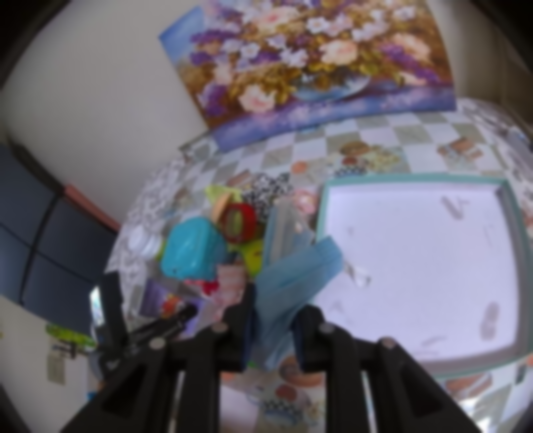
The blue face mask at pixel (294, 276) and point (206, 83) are 48 centimeters apart.
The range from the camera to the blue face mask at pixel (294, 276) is 10 centimeters.
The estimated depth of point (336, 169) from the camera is 31 centimeters.
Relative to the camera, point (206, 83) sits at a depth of 36 centimeters.
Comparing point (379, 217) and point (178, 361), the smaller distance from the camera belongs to point (178, 361).
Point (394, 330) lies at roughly 17 centimeters from the camera.
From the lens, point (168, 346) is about 7 centimeters away.
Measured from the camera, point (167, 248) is 26 centimeters away.
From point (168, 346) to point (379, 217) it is 26 centimeters.
